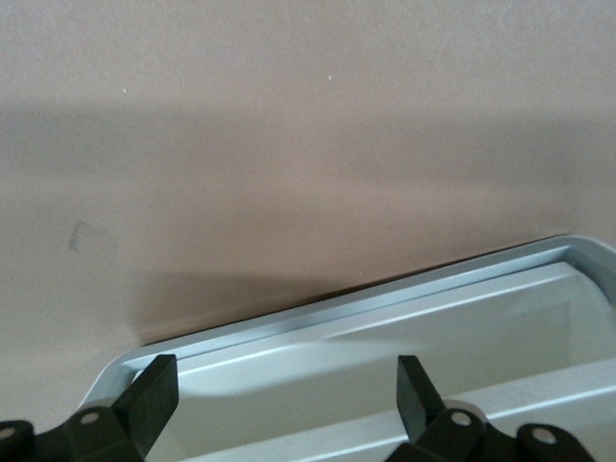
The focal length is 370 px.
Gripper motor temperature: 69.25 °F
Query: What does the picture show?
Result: Two black gripper fingers reach over a pale grey, rounded-corner plastic object that looks like a tray or bin, against a plain beige-brown surface.
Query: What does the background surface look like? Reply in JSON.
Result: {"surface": "plain, smooth", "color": "brownish beige"}
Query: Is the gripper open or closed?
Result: The gripper is open.
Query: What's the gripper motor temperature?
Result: 69.25 °F
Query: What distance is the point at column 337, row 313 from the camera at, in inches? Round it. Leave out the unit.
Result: 8
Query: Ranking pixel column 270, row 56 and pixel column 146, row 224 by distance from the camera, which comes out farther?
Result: pixel column 146, row 224
